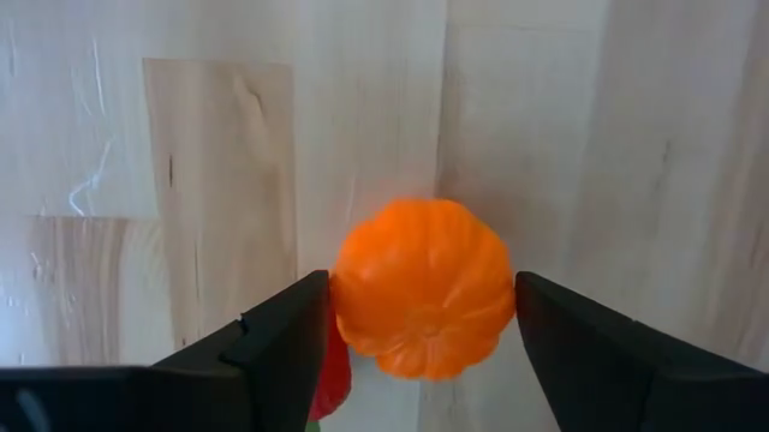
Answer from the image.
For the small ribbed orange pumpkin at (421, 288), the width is 4.7 centimetres.
